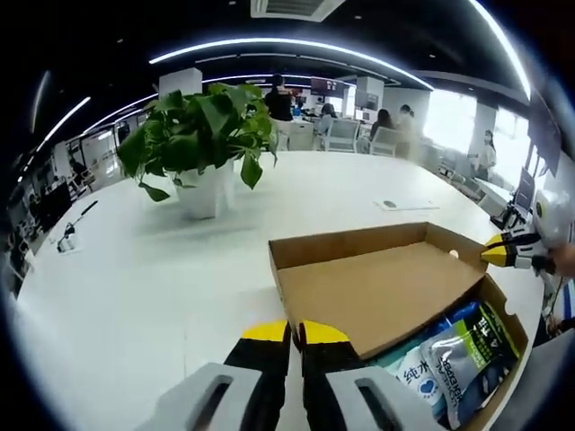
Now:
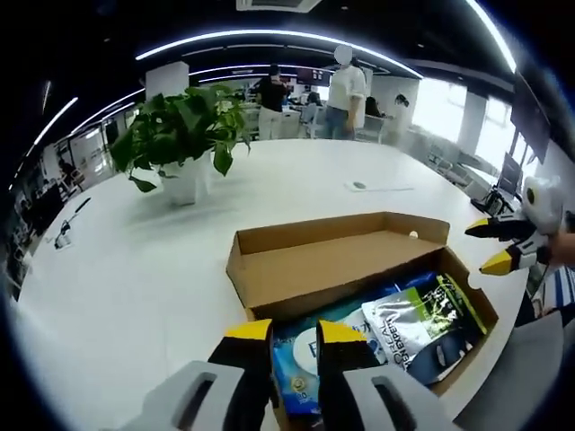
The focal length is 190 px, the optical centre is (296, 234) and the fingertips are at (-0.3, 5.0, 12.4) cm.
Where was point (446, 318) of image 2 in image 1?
[489, 347]
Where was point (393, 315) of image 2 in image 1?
[447, 352]
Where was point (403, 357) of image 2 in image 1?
[456, 392]
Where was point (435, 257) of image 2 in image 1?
[477, 285]
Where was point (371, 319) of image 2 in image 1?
[428, 358]
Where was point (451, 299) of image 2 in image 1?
[492, 328]
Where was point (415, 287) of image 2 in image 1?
[463, 320]
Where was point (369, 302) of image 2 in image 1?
[426, 341]
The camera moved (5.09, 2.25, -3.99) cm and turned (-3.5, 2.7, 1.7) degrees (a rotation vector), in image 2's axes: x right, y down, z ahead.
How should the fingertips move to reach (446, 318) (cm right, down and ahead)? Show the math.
Match in image 1: (489, 347)
Lens distortion: too large to triangulate
Estimated depth ≈ 15.8 cm
Right of the camera ≈ 18.2 cm
Down from the camera ≈ 10.1 cm
Offset = (right, down, depth) - fingertips = (18.2, 10.1, 15.8) - (-0.3, 5.0, 12.4) = (18.5, 5.1, 3.4) cm
Between the fingers? no
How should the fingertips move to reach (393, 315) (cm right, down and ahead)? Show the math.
Match in image 1: (447, 352)
Lens distortion: too large to triangulate
Estimated depth ≈ 17.9 cm
Right of the camera ≈ 11.0 cm
Down from the camera ≈ 9.1 cm
Offset = (right, down, depth) - fingertips = (11.0, 9.1, 17.9) - (-0.3, 5.0, 12.4) = (11.3, 4.1, 5.5) cm
Between the fingers? no
